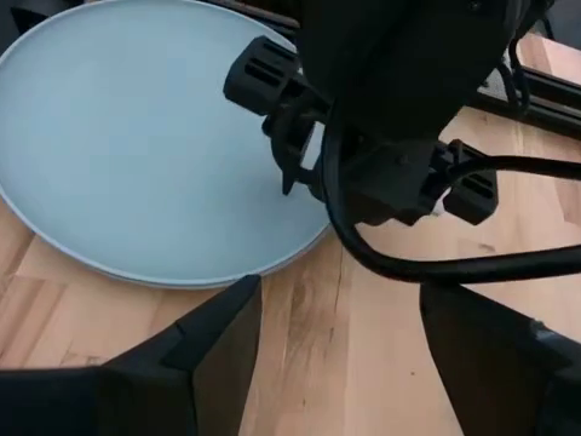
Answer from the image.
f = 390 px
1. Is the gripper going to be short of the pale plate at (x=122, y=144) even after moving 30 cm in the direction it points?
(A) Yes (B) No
B
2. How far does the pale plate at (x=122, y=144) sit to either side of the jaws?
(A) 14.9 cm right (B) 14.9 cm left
B
